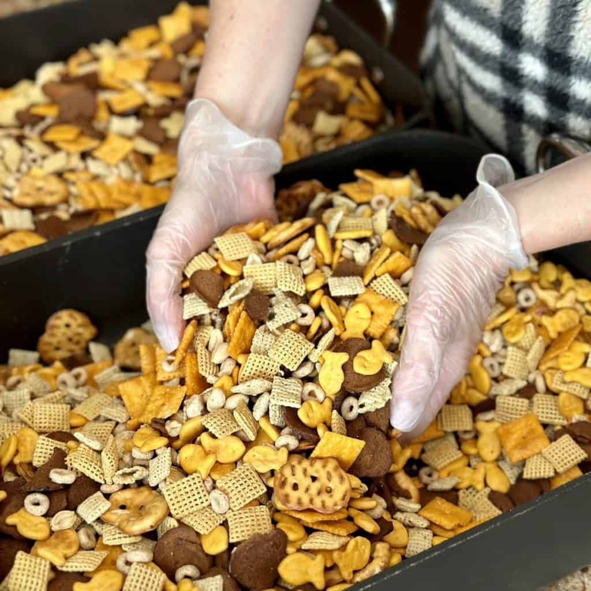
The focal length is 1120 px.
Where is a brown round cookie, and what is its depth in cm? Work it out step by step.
Pixel: (180, 551)
Opposite edges: (155, 547), (210, 557)
Span in the image = √((210 − 155)² + (557 − 547)²) = 56 px
Real span ≈ 3.1 cm
Depth = focal length × real span ÷ span in the image = 1120 × 3.1 ÷ 56 = 62.0 cm
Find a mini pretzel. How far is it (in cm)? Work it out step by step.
Pixel: (312, 485)
Opposite edges: (275, 480), (350, 489)
Span in the image = √((350 − 275)² + (489 − 480)²) = 76 px
Real span ≈ 4.3 cm
Depth = focal length × real span ÷ span in the image = 1120 × 4.3 ÷ 76 = 63.4 cm
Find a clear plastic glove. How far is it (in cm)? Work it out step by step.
Pixel: (454, 296)
Opposite edges: (404, 431), (504, 159)
Span in the image = √((504 − 404)² + (431 − 159)²) = 290 px
Real span ≈ 18.3 cm
Depth = focal length × real span ÷ span in the image = 1120 × 18.3 ÷ 290 = 70.7 cm
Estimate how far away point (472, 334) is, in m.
0.726
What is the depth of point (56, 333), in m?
0.808
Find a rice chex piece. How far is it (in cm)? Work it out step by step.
Pixel: (242, 486)
Opposite edges: (225, 493), (260, 478)
Span in the image = √((260 − 225)² + (493 − 478)²) = 38 px
Real span ≈ 2.2 cm
Depth = focal length × real span ÷ span in the image = 1120 × 2.2 ÷ 38 = 64.8 cm
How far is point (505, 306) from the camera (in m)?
0.770
